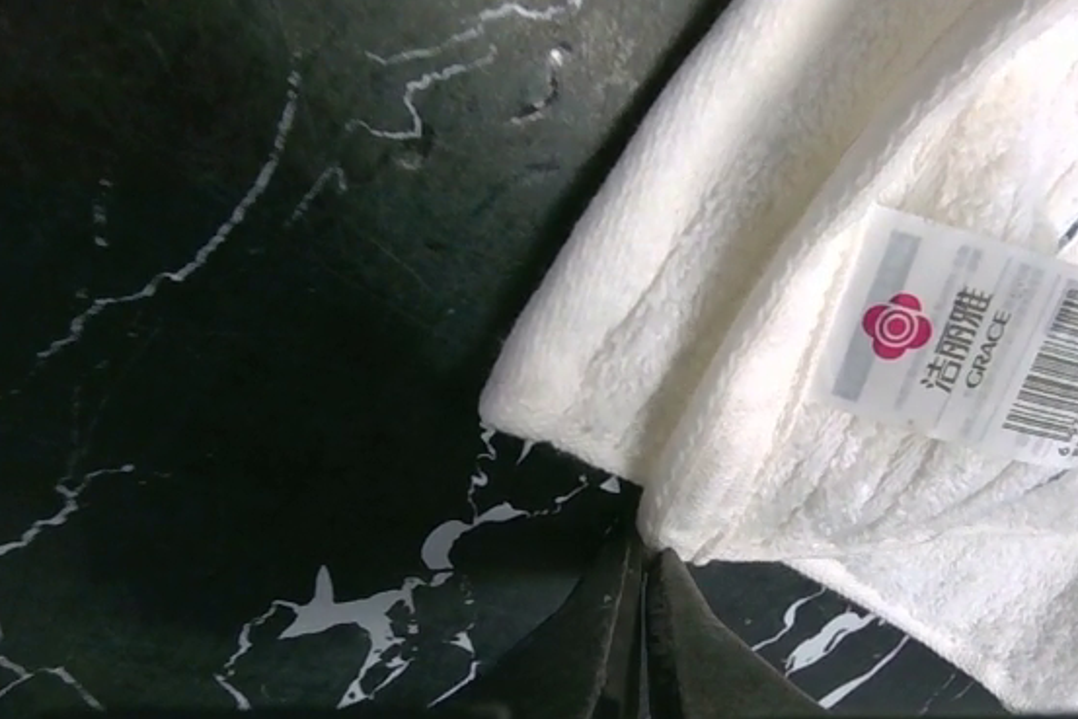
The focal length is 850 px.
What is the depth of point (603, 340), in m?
0.120
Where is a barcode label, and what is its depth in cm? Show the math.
Location: (993, 341)
Edges: (962, 444), (1023, 249)
Size in pixels = √((1023 - 962)² + (444 - 249)²) = 204 px
Physical size ≈ 3.6 cm
Distance = focal length × physical size / size in pixels = 850 × 3.6 / 204 = 15.0 cm
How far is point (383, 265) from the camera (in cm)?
10.1
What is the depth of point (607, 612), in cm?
10.8
